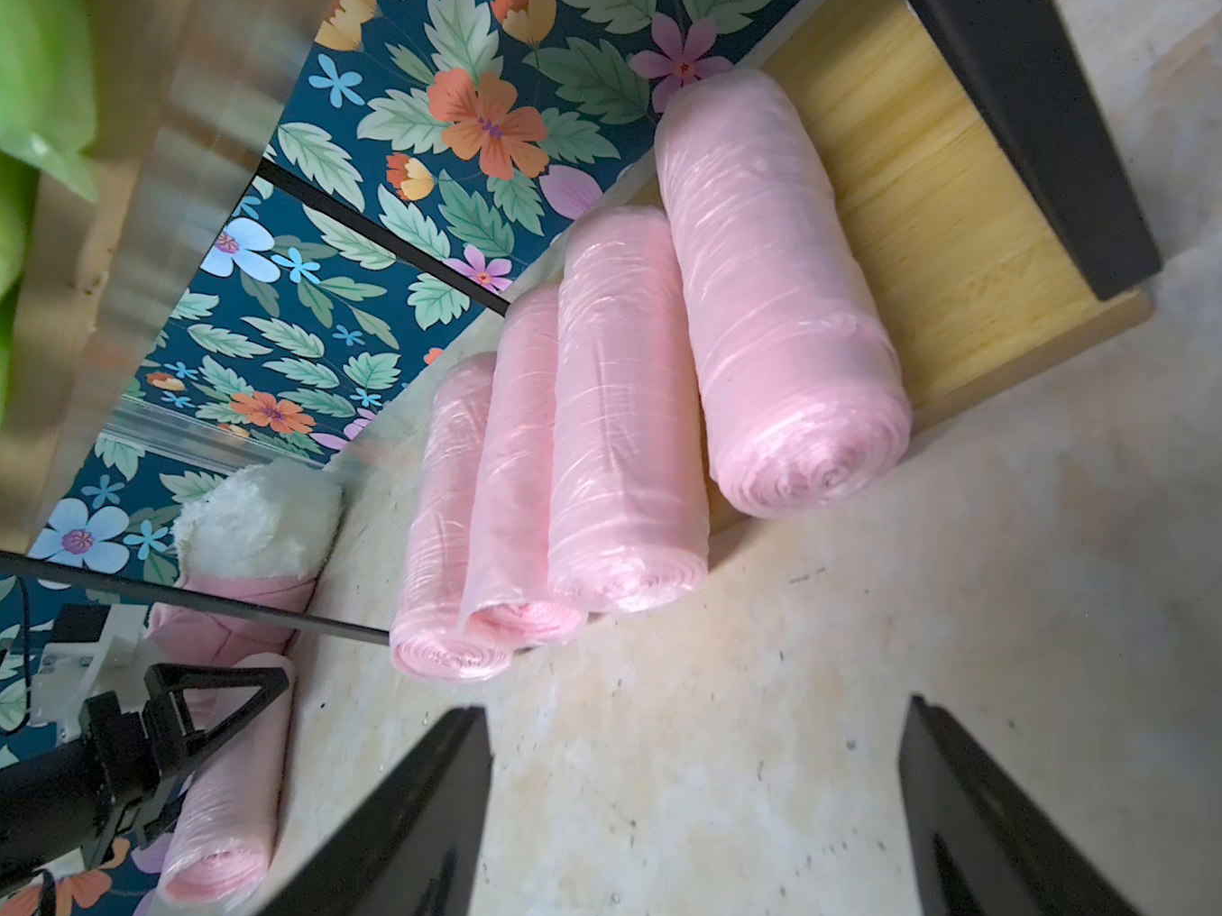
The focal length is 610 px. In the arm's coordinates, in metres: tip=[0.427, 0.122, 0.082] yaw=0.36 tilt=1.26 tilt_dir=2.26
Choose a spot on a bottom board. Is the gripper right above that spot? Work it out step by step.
Bottom board: at (936, 177)
Where the gripper would land: (912, 789)
Error right in the picture ≈ 0.053 m
Error up in the picture ≈ 0.144 m
Picture right, in the arm's axes = (cos(yaw), sin(yaw)) = (cos(0.36), sin(0.36)) = (0.936, 0.352)
Picture up, in the arm's axes = (-sin(yaw), cos(yaw)) = (-0.352, 0.936)
Move = error right × picture right + error up × picture up = 0.053 × (0.936, 0.352) + 0.144 × (-0.352, 0.936) = (-0.001, 0.153) m
New position = tip + move = (0.427, 0.122) + (-0.001, 0.153) = (0.426, 0.275) m
Length of the move = √((-0.001)² + 0.153²) = 0.153 m
Lined up (within 0.02 m)? 0.153 ≥ 0.02, so no
